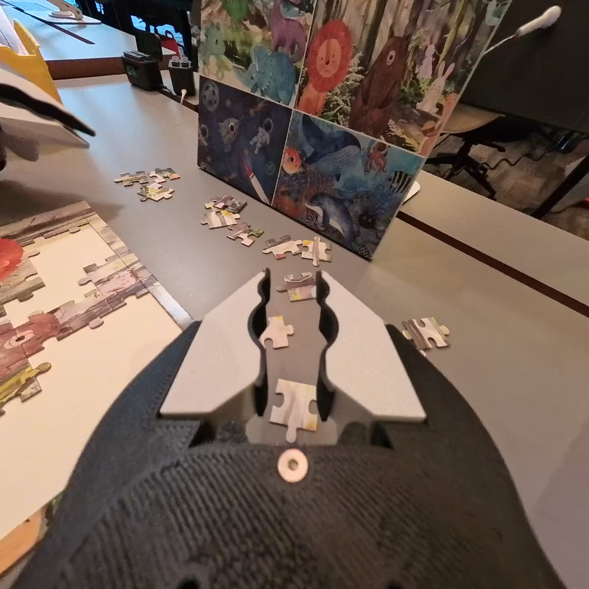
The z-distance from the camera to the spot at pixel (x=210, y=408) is 6.4 centimeters.
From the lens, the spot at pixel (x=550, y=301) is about 27.6 centimeters away.
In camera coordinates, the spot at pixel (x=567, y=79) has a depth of 18.4 centimeters.
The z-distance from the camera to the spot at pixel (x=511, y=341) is 23.8 centimeters.
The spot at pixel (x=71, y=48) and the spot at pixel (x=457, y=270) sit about 104.0 centimeters from each other.
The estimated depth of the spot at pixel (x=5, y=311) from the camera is 20.9 centimeters.
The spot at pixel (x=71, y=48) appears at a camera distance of 63.8 centimeters.
